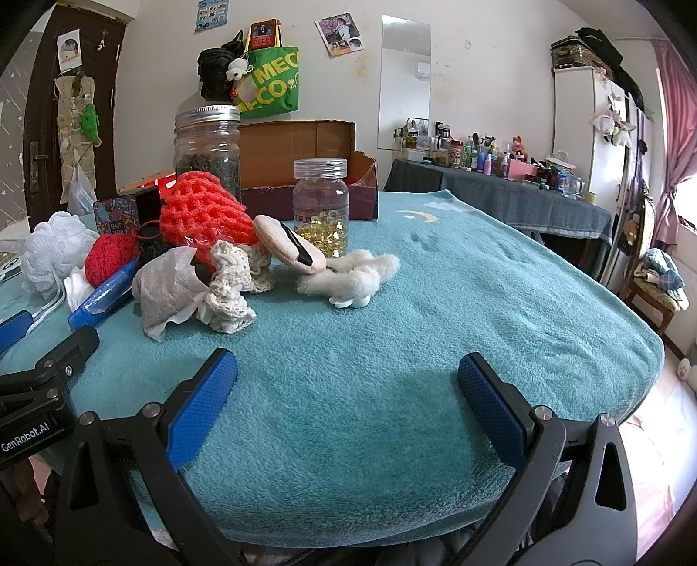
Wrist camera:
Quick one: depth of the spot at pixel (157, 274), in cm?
12.1 centimeters
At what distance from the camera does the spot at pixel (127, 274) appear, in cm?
13.9 centimeters
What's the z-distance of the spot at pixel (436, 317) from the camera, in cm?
14.7 centimeters
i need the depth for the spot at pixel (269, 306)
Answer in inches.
6.0 inches
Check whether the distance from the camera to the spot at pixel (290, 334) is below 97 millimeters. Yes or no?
no
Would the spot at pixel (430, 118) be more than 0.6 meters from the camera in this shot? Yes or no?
yes
